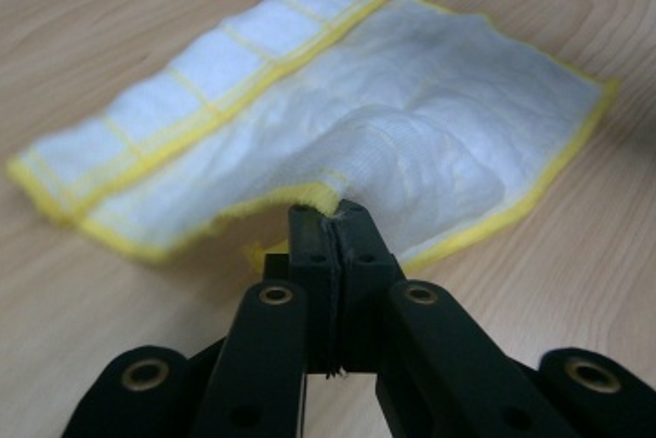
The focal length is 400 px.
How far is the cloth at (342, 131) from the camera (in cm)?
21.3
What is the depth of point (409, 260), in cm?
17.1
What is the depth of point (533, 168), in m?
0.21
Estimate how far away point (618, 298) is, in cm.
17.5
